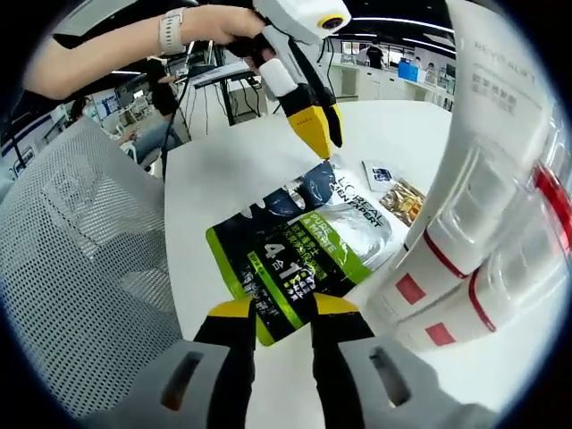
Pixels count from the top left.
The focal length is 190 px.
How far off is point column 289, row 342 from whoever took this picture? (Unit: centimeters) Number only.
10.0
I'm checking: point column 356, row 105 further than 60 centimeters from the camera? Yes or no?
No.
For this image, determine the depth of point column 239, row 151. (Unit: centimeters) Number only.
27.1
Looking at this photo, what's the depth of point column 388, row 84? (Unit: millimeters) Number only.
1756
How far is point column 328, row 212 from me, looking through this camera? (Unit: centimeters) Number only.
16.7
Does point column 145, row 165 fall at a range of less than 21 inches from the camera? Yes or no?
No.
